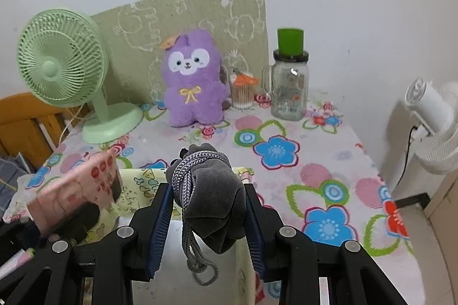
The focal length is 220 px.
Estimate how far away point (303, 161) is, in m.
0.347
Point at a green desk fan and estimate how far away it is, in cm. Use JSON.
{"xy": [64, 61], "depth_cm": 33.0}
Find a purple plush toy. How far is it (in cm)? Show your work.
Position in the image: (193, 79)
Edges: (166, 86), (220, 73)
Apparent size = √((220 − 166)² + (86 − 73)²) = 56 px
Physical size ≈ 12.1 cm
Depth = focal length × physical size ÷ apparent size = 220 × 12.1 ÷ 56 = 47.5 cm
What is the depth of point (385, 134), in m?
0.592
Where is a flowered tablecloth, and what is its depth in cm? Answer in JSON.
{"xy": [326, 175], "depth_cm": 31.0}
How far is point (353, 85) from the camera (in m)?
0.521
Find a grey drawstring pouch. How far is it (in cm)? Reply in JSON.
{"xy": [213, 204], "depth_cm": 9.4}
